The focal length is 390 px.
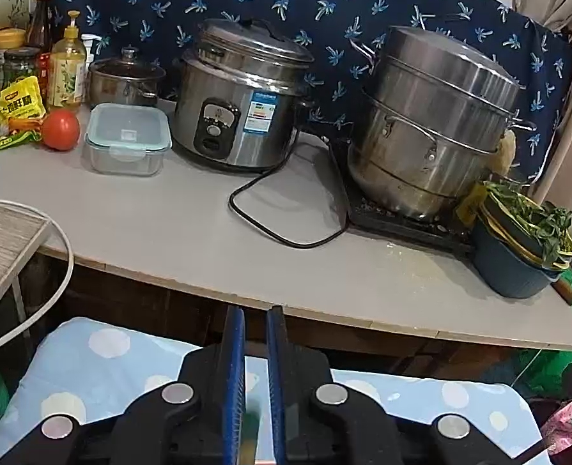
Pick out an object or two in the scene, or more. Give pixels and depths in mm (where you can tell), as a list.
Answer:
- lidded box [125, 129]: 623 mm
- grey counter [190, 240]: 549 mm
- green chopstick [247, 457]
- cloth-covered table [75, 401]: 334 mm
- rice cooker [240, 106]: 655 mm
- steel steamer pot [433, 125]: 607 mm

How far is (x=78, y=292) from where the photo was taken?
2.017 ft

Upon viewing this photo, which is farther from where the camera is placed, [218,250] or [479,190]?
[479,190]

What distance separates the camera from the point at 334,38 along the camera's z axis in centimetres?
86.2

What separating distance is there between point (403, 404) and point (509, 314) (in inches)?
13.18

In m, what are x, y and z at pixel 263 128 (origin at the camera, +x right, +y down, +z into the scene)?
(-0.040, -0.189, 0.699)

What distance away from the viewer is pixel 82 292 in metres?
0.61

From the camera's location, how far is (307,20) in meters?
0.83

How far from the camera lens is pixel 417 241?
0.73 metres

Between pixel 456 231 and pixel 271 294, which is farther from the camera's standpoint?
pixel 456 231

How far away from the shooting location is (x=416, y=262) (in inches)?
27.13

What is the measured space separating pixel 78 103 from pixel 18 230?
1.500ft

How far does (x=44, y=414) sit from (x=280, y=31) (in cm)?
88.8

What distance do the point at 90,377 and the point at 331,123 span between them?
0.87 m

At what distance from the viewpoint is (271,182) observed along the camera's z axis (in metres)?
0.77

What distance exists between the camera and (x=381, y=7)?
0.81 metres

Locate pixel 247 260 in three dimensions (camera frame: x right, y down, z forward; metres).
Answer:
(-0.054, 0.040, 0.551)

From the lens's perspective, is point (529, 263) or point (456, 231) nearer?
point (529, 263)
